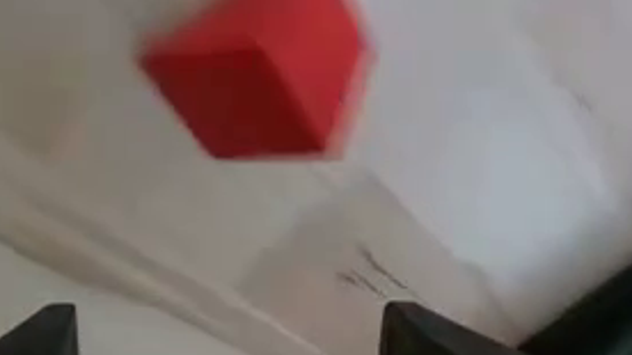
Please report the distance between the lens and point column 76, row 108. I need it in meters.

0.139 m.

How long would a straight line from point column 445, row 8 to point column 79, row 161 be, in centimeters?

8.4 cm.

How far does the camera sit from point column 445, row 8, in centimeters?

16.7 cm.

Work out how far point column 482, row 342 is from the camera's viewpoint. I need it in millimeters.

96 mm.

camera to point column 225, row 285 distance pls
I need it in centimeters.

18.6 cm.

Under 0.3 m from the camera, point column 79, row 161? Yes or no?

Yes.

